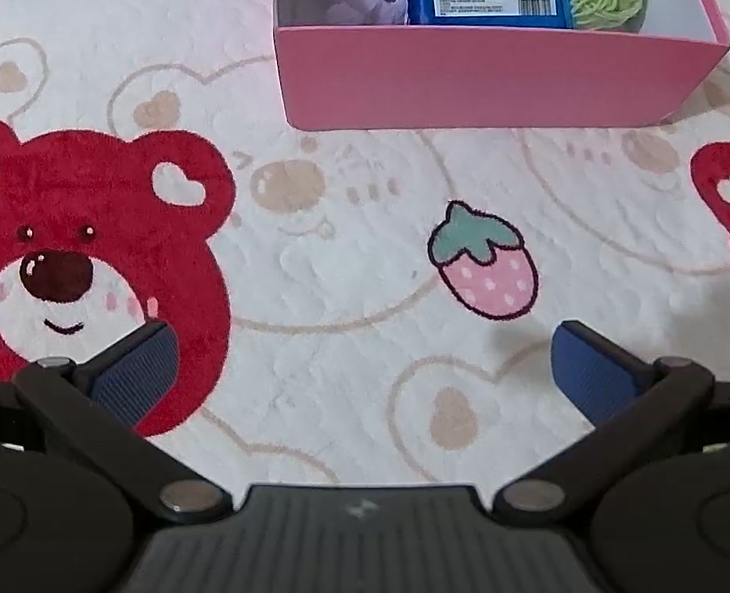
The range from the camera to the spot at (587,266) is 0.36 m.
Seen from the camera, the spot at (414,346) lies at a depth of 0.34 m.
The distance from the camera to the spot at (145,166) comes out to 0.36 m.
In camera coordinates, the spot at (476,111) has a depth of 0.36 m.
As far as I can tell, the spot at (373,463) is 0.32 m from the camera.
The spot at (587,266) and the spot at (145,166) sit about 0.30 m from each other.
